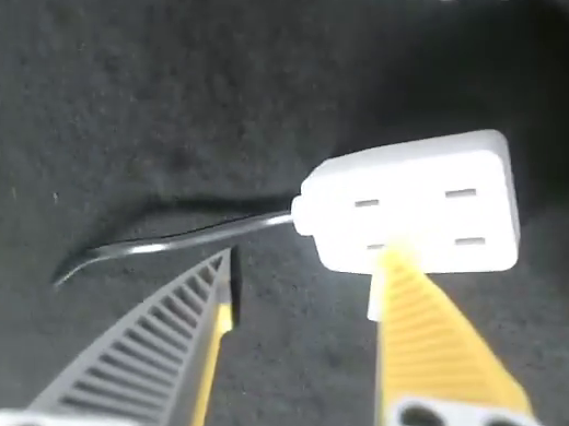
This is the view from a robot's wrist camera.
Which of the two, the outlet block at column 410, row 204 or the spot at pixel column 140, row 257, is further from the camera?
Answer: The spot at pixel column 140, row 257
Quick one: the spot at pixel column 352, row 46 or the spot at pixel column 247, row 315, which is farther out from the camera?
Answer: The spot at pixel column 247, row 315
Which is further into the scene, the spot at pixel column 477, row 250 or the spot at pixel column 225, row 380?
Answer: The spot at pixel column 225, row 380
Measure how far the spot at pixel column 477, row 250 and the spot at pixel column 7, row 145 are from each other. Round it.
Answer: 7 in
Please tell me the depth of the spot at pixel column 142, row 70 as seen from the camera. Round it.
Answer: 6 in
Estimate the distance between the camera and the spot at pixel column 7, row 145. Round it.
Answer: 8 in
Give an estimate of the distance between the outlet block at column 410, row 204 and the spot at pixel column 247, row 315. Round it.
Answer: 3 in
